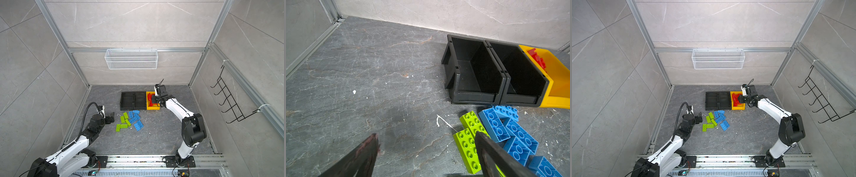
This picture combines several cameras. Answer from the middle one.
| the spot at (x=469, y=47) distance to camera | 315 millimeters |
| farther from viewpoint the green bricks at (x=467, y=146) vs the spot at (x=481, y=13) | the spot at (x=481, y=13) |
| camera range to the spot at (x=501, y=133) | 217 millimeters |
